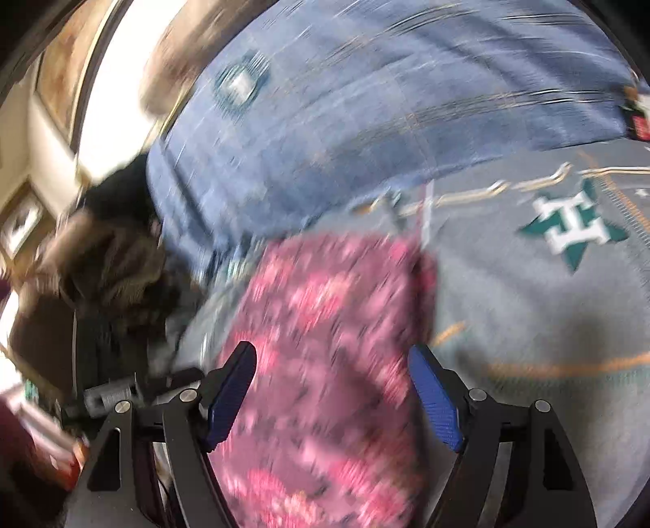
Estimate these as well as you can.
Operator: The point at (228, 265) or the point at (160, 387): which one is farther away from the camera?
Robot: The point at (228, 265).
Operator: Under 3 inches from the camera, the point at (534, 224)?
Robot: Nope.
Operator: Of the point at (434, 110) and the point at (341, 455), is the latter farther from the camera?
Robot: Nope.
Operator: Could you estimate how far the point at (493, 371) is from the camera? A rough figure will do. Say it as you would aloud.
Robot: Five inches.
